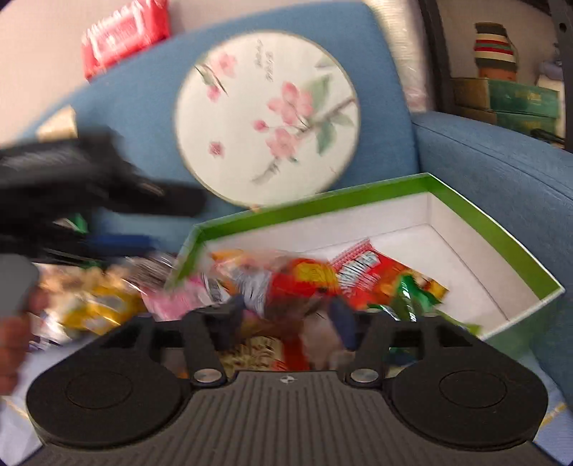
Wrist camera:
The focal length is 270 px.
Using depth, how far is point column 209, row 149 from point column 327, row 138 (inches)? 5.1
Using depth, how far is point column 441, row 54 from point column 476, row 156 (inches)? 10.3
Using depth, how far is point column 130, row 37 from point column 366, row 152 (inches)? 15.1
For this image, determine the depth of point column 441, row 54. Answer in inches. 11.9
Could you estimate how far point column 177, row 392 is from the camera (inches)? 1.9
How much distance separates the camera from point column 209, row 149 (inches)? 10.9
What is the depth value of point column 327, row 138 (inches)? 10.5
Is it more than 6 in from the camera to point column 366, row 152? yes
